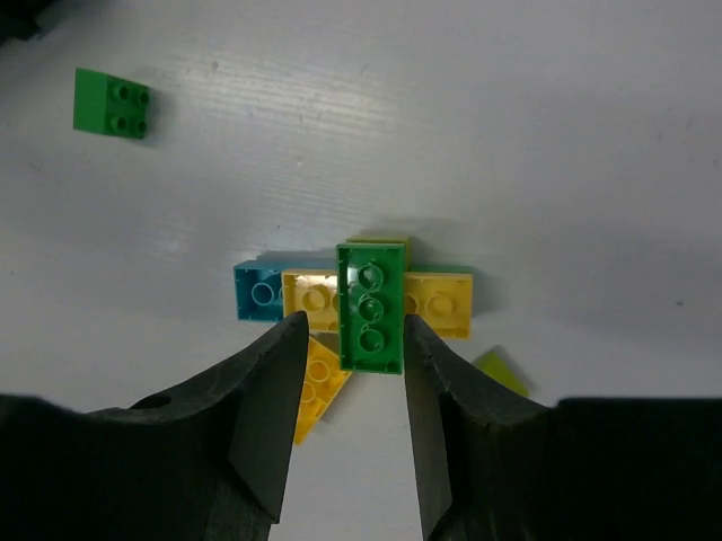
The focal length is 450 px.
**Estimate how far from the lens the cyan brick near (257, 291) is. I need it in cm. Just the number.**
24.6

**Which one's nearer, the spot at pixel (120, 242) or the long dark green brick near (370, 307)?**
long dark green brick near (370, 307)

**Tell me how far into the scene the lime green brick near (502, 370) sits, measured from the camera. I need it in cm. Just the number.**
24.6

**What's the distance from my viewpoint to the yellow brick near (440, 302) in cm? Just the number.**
22.0

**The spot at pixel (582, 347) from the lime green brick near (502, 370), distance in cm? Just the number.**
4.4

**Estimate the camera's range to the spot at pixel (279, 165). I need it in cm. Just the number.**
24.9

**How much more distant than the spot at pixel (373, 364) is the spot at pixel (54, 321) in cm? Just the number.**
7.8

